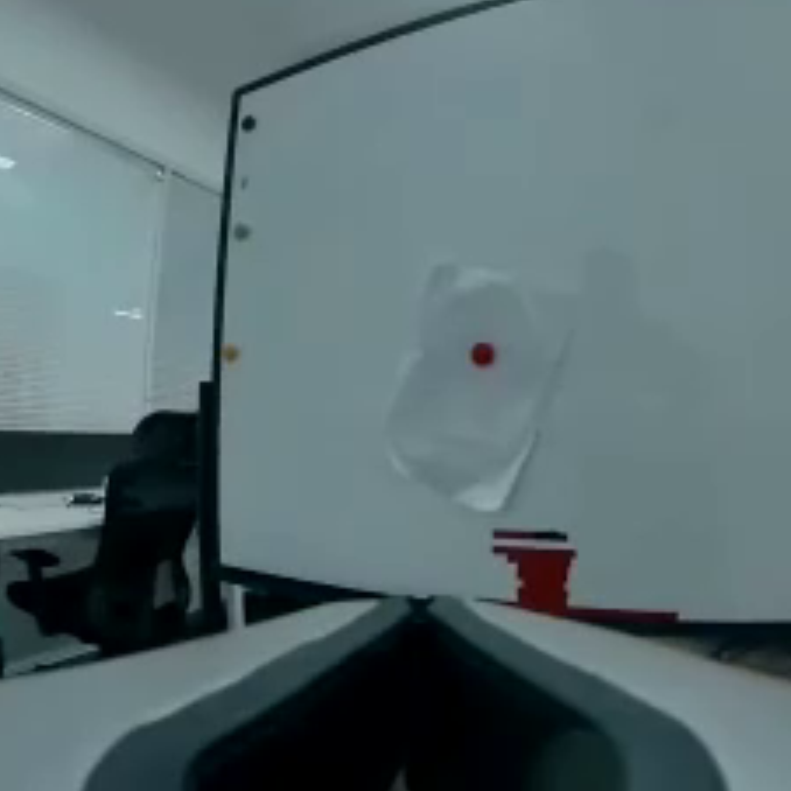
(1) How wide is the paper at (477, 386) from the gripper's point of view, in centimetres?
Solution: Around 19.8 centimetres across.
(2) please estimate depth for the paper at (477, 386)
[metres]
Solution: Depth: 0.675 metres.
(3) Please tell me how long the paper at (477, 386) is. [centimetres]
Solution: I'd say 30.3 centimetres.
